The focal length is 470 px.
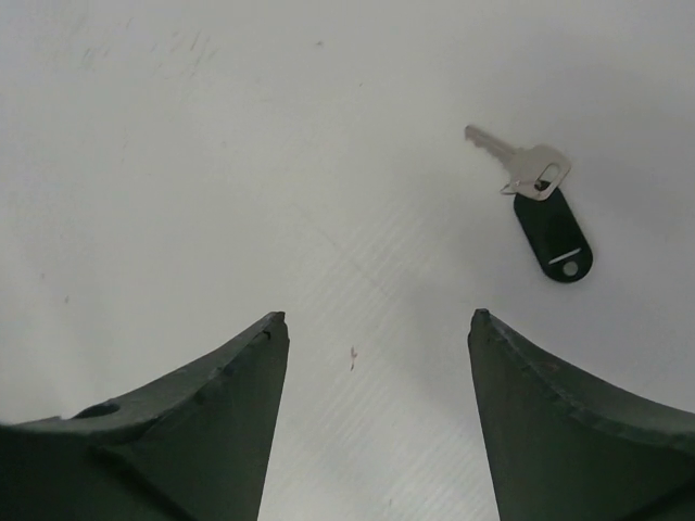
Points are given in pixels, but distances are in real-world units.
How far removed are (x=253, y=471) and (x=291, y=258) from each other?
162 mm

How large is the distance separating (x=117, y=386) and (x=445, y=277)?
23.3cm

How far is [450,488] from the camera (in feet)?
0.695

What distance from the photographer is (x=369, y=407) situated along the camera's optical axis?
234 mm

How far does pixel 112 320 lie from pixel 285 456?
0.521 feet

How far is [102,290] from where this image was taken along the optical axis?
335mm

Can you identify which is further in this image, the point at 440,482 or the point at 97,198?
the point at 97,198

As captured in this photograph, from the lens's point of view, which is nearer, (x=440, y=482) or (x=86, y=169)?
(x=440, y=482)

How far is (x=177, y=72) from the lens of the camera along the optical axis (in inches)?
12.69

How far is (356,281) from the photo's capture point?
244 mm

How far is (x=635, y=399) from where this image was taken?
0.077m

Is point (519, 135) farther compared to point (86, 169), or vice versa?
point (86, 169)

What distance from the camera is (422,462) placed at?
219 millimetres

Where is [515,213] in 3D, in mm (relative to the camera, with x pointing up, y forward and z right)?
(22, 210, 77)

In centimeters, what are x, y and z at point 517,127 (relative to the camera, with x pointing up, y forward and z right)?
(6.2, 21.3, 7.9)

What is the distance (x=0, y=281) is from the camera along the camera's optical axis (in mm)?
395

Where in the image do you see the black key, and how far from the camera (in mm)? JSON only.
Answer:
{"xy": [543, 207], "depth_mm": 202}

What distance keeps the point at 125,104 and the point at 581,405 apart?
0.359 meters
